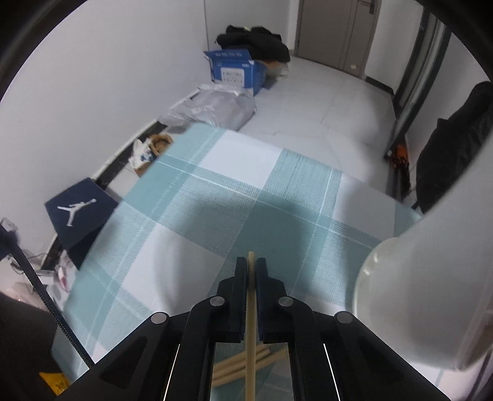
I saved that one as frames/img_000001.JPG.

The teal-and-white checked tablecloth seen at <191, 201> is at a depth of 15.8 centimetres.
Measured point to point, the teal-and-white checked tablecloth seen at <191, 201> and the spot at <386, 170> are 96.6 centimetres apart.
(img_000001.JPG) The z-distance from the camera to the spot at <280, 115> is 92.1 centimetres.
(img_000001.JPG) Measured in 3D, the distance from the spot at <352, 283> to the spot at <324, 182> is 9.3 centimetres.
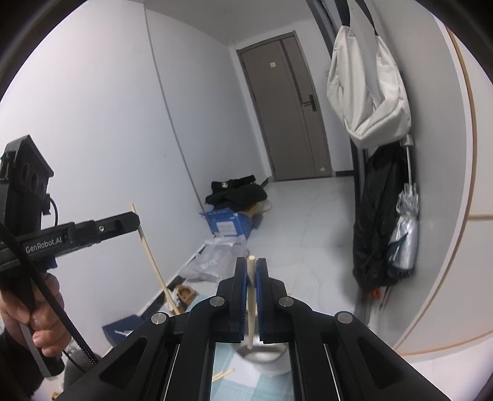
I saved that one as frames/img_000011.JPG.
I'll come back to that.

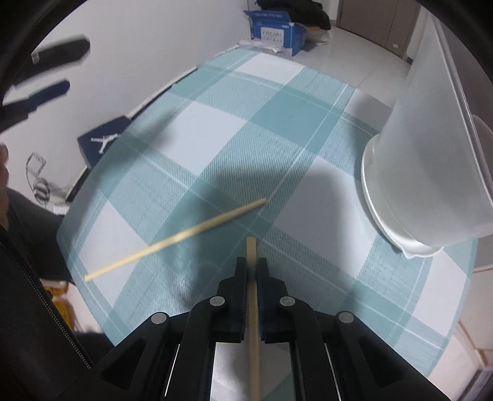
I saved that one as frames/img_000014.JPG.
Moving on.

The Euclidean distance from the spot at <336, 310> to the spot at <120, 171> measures 22.4 centimetres.
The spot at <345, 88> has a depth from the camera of 16.7 centimetres.
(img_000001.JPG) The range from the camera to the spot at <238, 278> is 9.7 centimetres.
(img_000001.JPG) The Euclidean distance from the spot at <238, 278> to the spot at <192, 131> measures 18.1 centimetres.
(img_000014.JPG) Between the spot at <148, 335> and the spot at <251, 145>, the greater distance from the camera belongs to the spot at <251, 145>.
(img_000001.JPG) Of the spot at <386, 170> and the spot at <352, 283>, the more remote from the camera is the spot at <386, 170>.
